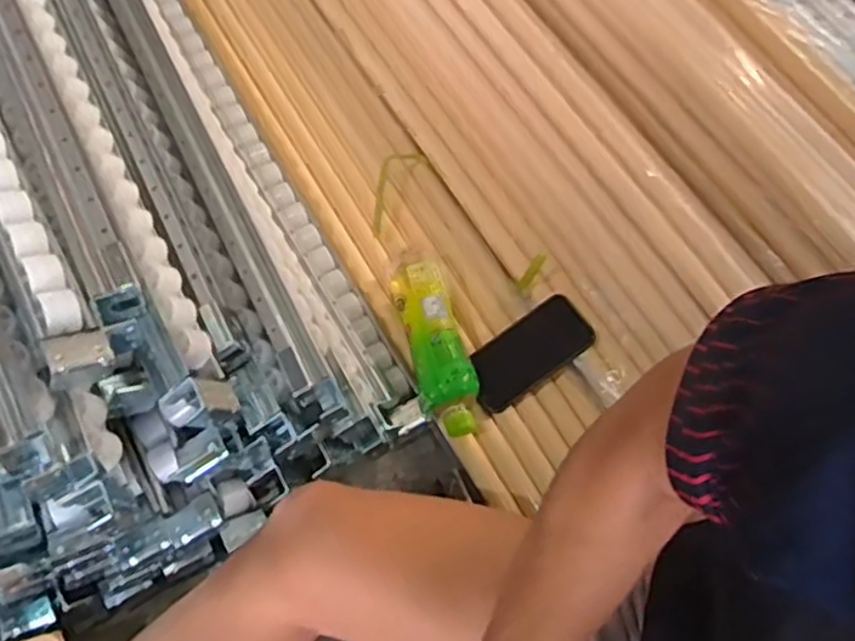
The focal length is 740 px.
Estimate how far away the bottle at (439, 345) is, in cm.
83.7
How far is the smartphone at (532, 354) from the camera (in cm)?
84.7
